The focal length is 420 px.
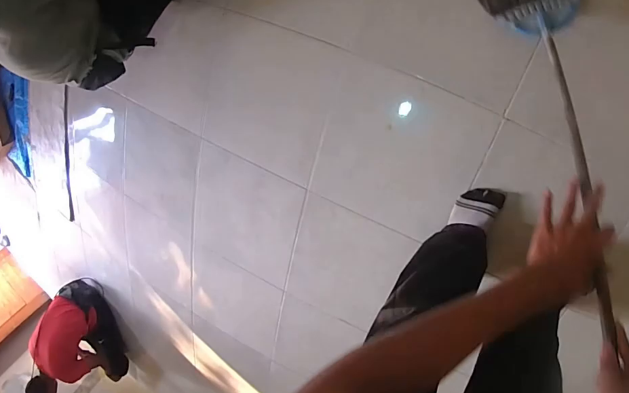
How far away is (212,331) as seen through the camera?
188.7 cm

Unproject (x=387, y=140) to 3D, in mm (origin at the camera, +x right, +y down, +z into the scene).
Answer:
(182, -142, 1035)

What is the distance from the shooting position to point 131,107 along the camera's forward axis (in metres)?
1.466

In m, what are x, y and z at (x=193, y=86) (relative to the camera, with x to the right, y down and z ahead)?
(-0.406, -0.344, 1.275)

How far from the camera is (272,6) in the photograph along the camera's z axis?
41.06 inches

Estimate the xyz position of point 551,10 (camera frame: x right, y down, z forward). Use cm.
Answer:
(44.7, -38.6, 67.3)

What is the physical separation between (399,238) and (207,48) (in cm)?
81.3

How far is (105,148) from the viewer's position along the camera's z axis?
1.711 meters

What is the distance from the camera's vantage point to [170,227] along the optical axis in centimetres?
162.0

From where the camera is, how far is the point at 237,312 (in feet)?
5.503

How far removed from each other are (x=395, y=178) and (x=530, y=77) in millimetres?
428

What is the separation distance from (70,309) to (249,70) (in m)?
1.993

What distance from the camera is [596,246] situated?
1.359 ft

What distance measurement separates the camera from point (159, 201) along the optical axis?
5.259ft

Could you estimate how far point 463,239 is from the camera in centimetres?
95.4
